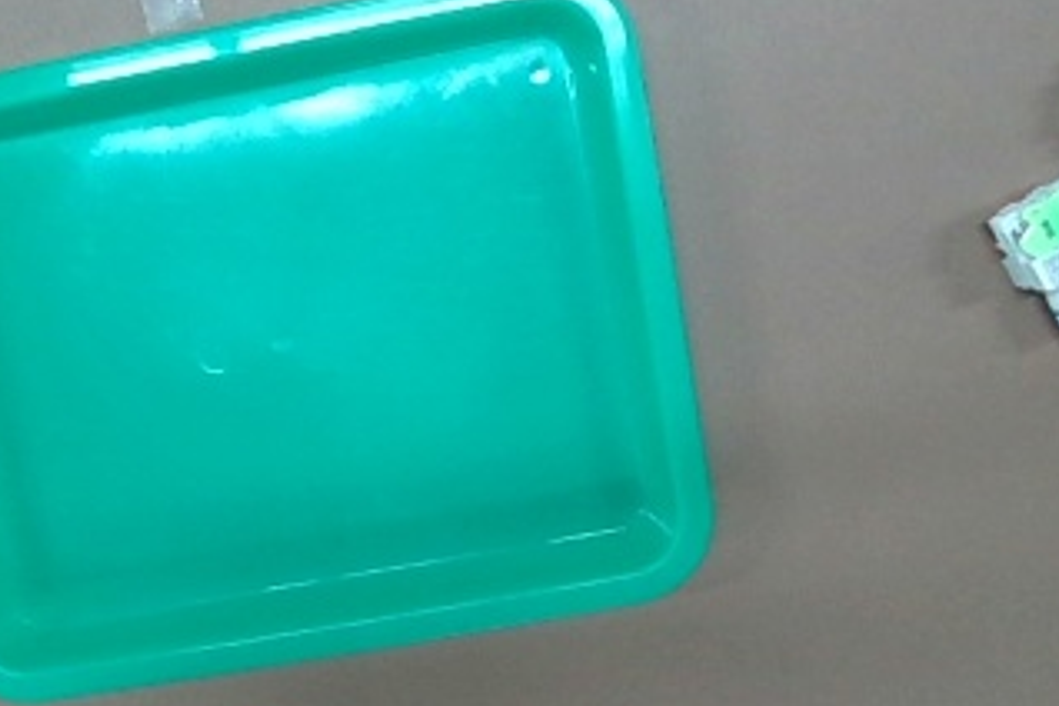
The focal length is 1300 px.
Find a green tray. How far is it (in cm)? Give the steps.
Location: (278, 321)
Edge pixels: (221, 29), (339, 651)
Span in pixels = sqrt((339 - 221)^2 + (651 - 29)^2) = 633 px
Real span: about 26.4 cm
Depth = focal length * real span / span in pixels = 1300 * 26.4 / 633 = 54.2 cm
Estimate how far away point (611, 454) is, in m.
0.560
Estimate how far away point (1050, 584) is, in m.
0.565
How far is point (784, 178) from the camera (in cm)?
54.5
